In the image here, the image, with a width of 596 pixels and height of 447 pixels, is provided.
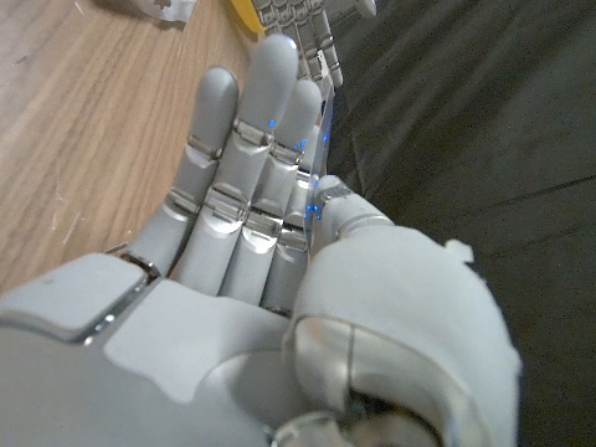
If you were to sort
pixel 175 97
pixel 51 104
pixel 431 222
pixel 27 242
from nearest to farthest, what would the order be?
pixel 27 242
pixel 51 104
pixel 175 97
pixel 431 222

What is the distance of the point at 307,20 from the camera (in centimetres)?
37.6

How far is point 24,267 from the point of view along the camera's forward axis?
0.354 ft

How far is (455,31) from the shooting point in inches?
30.44

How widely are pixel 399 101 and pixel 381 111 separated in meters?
0.044

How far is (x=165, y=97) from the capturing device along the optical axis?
0.221 m

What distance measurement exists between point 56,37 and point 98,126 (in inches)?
1.88

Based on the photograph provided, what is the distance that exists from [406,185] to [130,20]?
0.571 metres

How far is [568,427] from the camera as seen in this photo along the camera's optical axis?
0.384 metres

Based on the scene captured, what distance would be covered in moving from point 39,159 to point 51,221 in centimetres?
2.9

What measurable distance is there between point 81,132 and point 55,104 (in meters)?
0.016

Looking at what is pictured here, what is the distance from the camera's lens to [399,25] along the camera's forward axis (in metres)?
0.885

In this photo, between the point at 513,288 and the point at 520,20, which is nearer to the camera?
the point at 513,288

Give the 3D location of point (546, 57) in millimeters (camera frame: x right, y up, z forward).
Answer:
(495, 308, 636)

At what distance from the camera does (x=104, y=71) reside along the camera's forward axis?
0.172 m

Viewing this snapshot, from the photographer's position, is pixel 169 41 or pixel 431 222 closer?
pixel 169 41

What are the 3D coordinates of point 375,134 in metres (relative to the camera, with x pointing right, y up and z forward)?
(0.193, 0.210, 0.748)

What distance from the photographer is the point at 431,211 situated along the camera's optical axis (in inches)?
23.04

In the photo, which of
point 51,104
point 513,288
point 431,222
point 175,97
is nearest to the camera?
point 51,104

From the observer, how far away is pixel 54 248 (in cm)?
12.0

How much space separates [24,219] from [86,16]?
0.445 ft

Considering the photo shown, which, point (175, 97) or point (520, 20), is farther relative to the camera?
point (520, 20)

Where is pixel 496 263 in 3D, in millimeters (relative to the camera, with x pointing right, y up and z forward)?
(321, -63, 496)
